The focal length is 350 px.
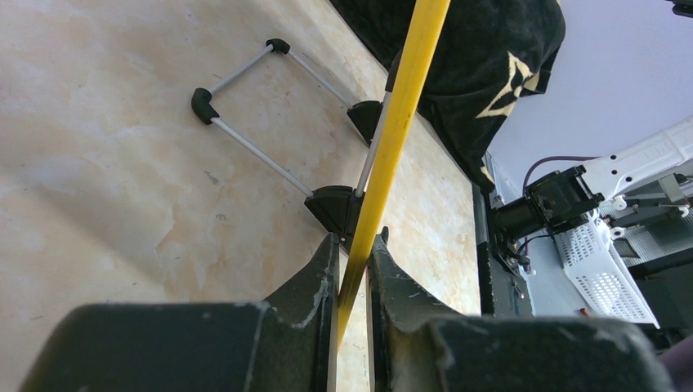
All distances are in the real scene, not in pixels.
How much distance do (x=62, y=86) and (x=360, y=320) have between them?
21.7 cm

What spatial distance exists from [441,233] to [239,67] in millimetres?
287

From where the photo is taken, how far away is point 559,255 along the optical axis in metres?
0.897

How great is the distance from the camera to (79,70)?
178 mm

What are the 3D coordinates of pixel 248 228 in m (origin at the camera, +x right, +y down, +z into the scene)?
(-0.062, 0.019, 0.212)

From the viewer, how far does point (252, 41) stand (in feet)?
1.026

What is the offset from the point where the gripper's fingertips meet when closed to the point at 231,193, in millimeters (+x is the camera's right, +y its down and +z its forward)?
(-73, -20, 65)

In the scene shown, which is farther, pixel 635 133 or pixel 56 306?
pixel 635 133

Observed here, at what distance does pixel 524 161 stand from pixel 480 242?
1.467 ft

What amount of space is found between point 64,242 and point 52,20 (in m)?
0.123

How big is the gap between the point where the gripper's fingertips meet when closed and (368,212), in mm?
43

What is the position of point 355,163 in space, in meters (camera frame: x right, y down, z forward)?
(0.003, -0.032, 0.349)

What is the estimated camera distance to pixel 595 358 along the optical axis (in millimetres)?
31

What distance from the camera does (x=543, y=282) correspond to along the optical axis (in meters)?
0.672

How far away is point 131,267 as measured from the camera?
0.153m

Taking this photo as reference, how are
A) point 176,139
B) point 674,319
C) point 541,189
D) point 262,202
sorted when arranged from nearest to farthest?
point 176,139 → point 262,202 → point 541,189 → point 674,319

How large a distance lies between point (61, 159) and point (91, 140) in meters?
0.017

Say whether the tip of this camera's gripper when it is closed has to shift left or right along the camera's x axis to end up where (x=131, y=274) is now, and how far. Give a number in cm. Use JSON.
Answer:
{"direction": "left", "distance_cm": 9.6}

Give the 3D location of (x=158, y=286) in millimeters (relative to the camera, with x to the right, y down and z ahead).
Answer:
(-88, 41, 158)

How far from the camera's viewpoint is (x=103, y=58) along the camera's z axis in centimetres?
19.1

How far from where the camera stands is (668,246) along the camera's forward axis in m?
4.236

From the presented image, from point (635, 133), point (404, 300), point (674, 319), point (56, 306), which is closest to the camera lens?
point (404, 300)

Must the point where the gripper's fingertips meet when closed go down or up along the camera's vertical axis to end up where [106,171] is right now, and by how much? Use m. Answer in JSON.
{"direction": "up", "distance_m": 0.031}

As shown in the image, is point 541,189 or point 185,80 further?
point 541,189

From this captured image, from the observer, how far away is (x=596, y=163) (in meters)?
0.508

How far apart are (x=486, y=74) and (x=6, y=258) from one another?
57.4 cm

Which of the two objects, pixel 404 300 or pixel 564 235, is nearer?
pixel 404 300
